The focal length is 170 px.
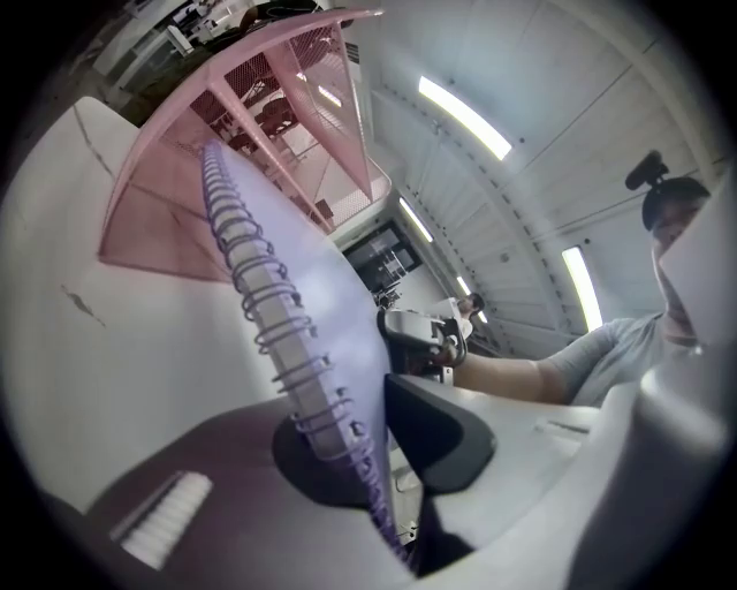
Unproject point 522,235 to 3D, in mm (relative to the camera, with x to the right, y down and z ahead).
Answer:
(1890, -728, 1714)

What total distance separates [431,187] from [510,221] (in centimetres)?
181.1

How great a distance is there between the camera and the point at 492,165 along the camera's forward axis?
5.107 ft

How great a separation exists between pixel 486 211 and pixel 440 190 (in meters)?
1.04

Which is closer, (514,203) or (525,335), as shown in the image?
(514,203)

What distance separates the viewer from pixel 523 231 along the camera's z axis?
5.617 ft

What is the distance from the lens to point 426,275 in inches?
186.86

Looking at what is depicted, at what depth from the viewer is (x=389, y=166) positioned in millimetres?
3078

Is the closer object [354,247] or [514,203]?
[514,203]

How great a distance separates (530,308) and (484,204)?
1909 millimetres

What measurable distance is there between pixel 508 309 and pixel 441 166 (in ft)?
9.77

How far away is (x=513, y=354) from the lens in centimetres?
355.3

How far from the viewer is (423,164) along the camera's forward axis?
8.819 ft

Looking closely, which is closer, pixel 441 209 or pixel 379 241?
pixel 441 209

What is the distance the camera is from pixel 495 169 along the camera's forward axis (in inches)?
61.46

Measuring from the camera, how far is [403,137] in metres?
2.54

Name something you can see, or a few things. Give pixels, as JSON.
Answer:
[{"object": "wire spiral", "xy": [265, 311]}]

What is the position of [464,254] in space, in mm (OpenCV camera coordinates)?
(2018, -857, 3446)
